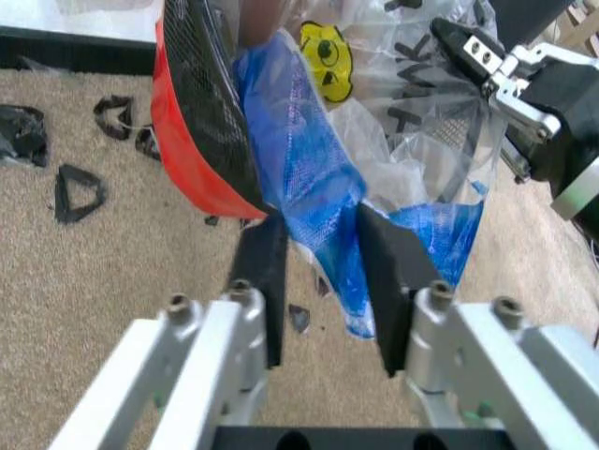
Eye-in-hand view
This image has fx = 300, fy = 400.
Looking at this photo, what's the depth of the surface at (67, 265)?
Answer:
38.2 cm.
Estimate the real-world distance between the surface at (50, 273) and the surface at (173, 247).
Answer:
14.7 cm.
Compute the norm of the vector from the surface at (449, 51) to the surface at (528, 22).
Answer:
51.5 cm.
